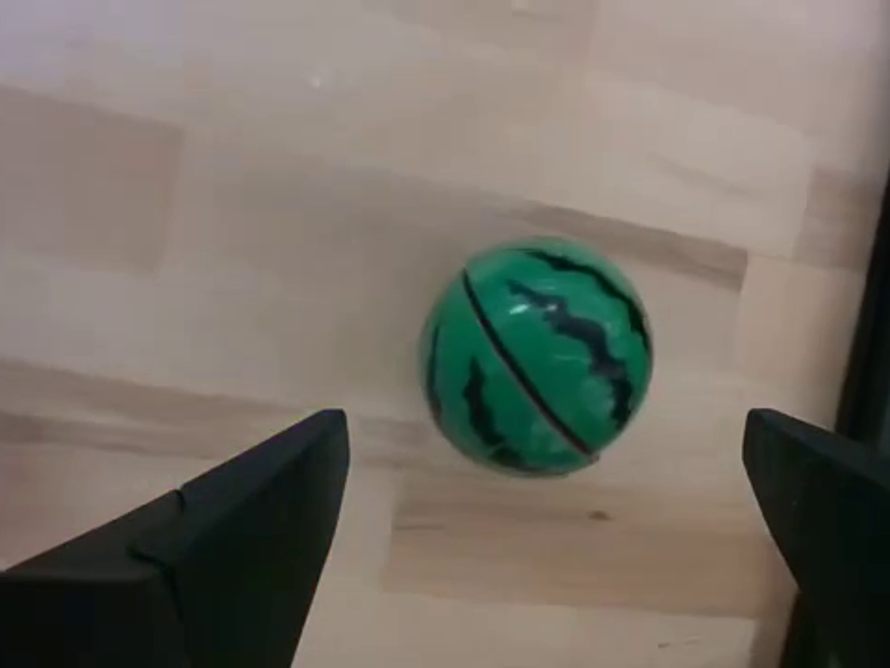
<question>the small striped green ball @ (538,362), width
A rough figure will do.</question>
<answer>~0.06 metres</answer>
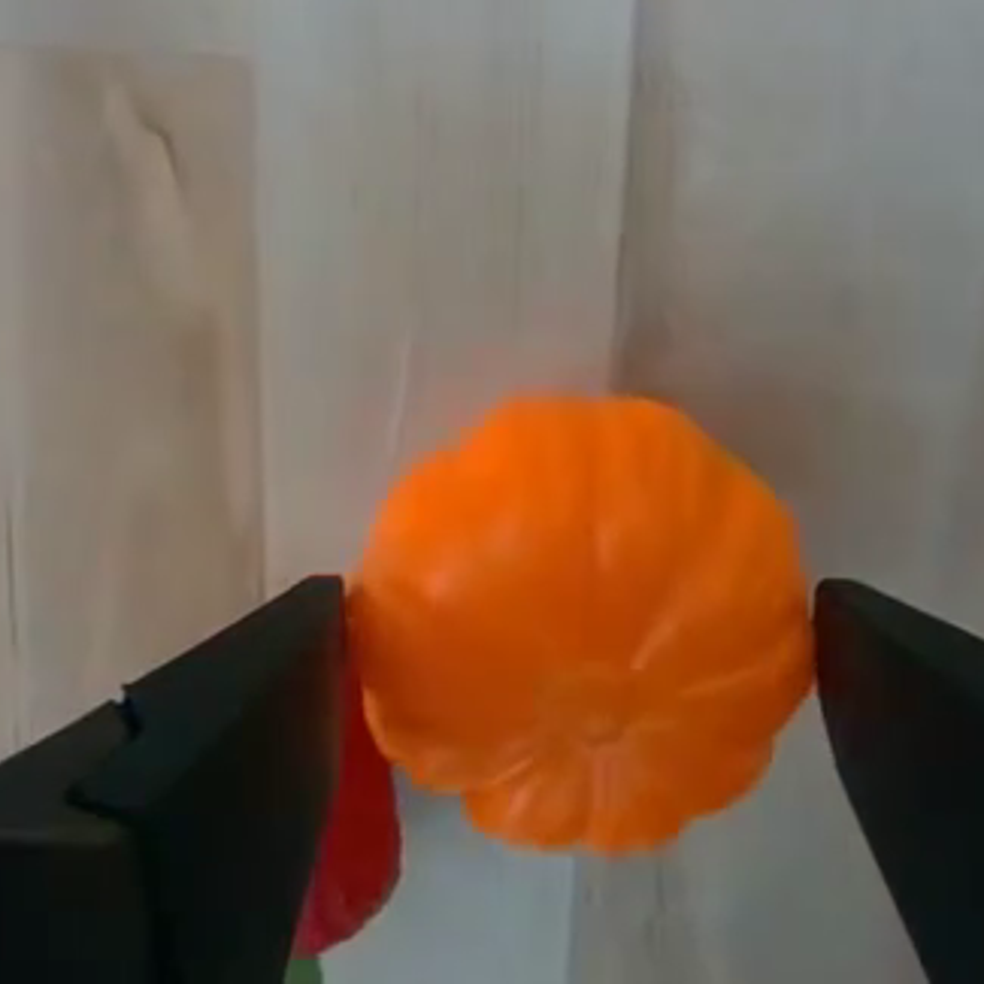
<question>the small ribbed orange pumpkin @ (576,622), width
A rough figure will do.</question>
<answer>~0.05 metres</answer>
